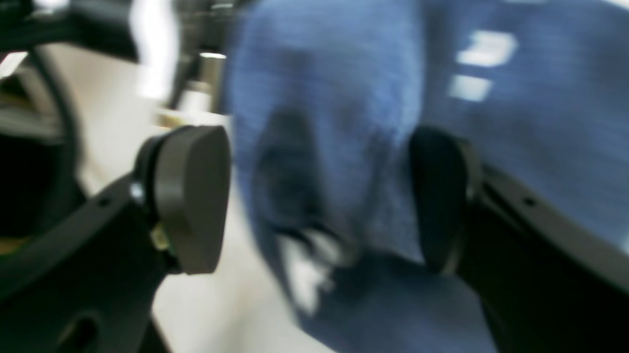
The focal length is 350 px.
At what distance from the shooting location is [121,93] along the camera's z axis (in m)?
0.369

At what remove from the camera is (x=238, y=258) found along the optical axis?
0.828 ft

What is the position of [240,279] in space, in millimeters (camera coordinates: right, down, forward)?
(-52, 72, 248)

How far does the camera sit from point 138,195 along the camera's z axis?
7.6 cm

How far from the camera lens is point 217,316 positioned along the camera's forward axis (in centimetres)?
25.3

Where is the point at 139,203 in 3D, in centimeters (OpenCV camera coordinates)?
(-3.8, 0.6, 7.6)

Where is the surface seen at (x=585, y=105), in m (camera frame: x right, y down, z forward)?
(0.132, -0.035, 0.168)

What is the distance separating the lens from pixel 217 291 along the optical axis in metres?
0.257

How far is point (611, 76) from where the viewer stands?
16.7 centimetres

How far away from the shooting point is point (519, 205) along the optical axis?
0.069m

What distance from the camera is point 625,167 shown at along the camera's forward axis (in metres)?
0.160

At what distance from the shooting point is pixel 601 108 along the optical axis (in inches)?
6.53
